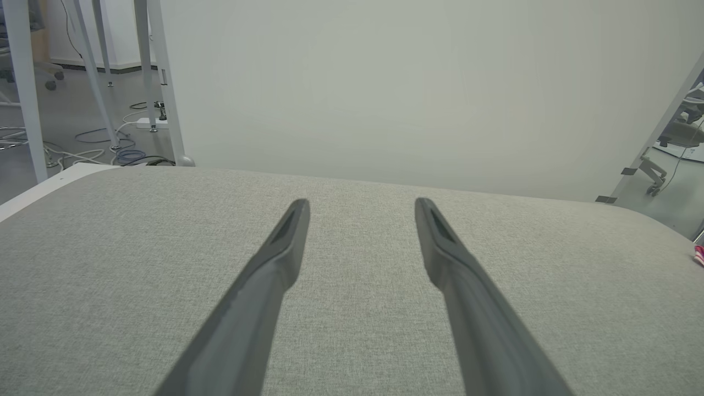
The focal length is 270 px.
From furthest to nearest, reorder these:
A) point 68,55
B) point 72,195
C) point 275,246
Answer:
point 68,55 → point 72,195 → point 275,246

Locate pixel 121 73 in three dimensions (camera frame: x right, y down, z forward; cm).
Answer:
(-201.5, -100.8, 227.2)

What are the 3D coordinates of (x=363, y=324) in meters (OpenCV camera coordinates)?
(0.010, 0.115, 0.227)

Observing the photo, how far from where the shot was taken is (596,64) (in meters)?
0.57

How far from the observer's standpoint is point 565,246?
0.36 metres

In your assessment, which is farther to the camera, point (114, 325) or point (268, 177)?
point (268, 177)

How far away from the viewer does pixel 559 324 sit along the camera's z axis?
0.820ft

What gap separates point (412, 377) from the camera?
197 millimetres

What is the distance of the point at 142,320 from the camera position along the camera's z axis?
0.20 metres

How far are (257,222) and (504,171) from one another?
65.2 centimetres

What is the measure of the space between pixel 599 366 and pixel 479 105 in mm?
537

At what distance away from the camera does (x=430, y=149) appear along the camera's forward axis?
678 millimetres

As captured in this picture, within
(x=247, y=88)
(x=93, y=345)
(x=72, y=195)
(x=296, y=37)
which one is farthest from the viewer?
(x=247, y=88)

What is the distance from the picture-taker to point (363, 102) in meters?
0.62

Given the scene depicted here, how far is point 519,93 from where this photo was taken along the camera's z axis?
23.82 inches

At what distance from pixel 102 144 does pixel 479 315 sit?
171.2 centimetres

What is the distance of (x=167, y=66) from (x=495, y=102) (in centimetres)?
75.1

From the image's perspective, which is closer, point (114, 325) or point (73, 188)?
point (114, 325)

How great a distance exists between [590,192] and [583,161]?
4.62 inches

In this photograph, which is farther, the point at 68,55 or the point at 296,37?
the point at 68,55

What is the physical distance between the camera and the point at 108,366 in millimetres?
175

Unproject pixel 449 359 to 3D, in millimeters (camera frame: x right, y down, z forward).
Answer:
(78, 136, 210)

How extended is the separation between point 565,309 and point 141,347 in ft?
1.25
